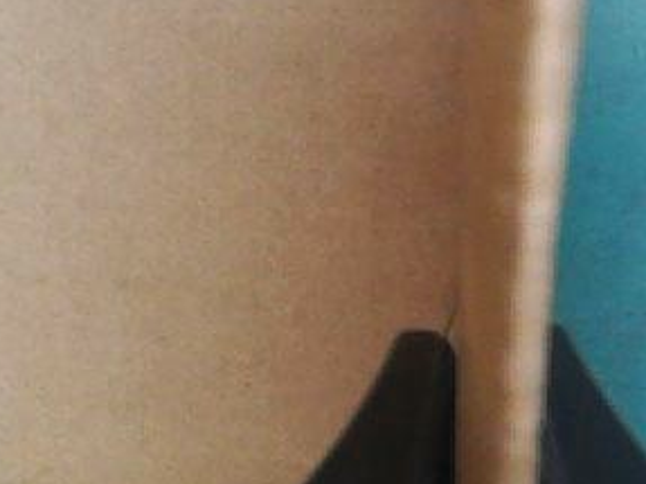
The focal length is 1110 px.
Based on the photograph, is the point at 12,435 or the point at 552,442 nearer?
the point at 552,442

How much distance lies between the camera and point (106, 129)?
17.7 centimetres

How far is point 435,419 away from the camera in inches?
3.91

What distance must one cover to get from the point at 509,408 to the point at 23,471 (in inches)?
4.74

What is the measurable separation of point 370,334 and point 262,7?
5.5 cm

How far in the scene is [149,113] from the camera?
0.175 metres

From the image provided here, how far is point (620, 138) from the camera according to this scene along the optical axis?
0.551 ft

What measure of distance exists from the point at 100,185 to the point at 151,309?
2.2 centimetres

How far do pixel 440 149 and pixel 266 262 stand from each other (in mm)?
33

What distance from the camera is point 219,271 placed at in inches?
7.14

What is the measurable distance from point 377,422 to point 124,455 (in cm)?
10.4

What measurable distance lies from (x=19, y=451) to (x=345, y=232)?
0.067 metres

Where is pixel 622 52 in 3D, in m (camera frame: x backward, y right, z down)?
(-0.164, 0.045, -0.029)

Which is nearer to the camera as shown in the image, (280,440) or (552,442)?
(552,442)

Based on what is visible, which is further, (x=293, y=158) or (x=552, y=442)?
(x=293, y=158)

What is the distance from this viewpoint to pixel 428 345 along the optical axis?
114 millimetres

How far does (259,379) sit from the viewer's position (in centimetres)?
18.7

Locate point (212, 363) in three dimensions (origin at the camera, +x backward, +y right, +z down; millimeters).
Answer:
(-187, -17, 19)

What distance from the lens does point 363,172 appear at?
17.2cm

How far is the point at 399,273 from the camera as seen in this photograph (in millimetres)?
177

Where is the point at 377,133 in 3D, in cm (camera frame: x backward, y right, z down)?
(-17.0, 0.8, -1.6)
